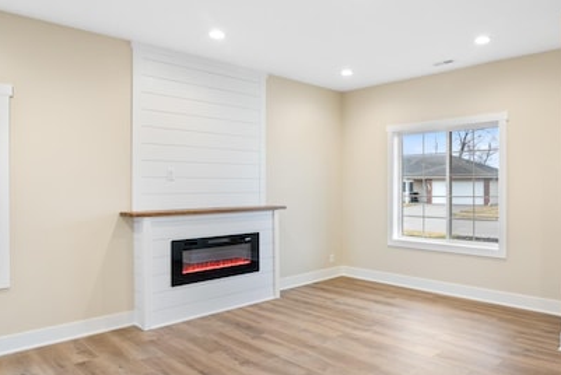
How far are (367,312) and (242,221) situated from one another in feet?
5.86

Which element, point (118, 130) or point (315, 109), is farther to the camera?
point (315, 109)

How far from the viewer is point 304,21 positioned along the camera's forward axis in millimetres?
3949

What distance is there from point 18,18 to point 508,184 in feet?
16.5

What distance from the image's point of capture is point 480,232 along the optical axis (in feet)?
16.6

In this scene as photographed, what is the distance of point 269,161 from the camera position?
580 cm

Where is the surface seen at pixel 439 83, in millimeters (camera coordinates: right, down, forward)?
(2056, -1335, 5371)

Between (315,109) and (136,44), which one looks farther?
(315,109)

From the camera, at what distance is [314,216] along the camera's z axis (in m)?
6.26

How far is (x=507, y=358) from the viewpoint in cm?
311

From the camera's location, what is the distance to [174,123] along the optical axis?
494cm

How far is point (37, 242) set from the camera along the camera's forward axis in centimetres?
409

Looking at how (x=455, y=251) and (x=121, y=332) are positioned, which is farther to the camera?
(x=455, y=251)

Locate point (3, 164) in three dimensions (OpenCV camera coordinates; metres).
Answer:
(-2.25, -0.17, 3.95)

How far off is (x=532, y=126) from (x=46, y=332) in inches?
206

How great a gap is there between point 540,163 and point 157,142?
13.6 feet

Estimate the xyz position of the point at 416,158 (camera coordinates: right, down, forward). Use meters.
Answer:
(1.92, -0.40, 5.87)

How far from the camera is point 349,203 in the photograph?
6.54m

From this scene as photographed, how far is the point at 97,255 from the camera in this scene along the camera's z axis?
4.40 m

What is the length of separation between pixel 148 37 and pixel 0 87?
1331 mm

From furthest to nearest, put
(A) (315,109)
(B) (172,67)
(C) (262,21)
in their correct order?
1. (A) (315,109)
2. (B) (172,67)
3. (C) (262,21)

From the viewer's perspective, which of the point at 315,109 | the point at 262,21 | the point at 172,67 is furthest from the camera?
the point at 315,109

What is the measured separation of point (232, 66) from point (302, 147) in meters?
1.46
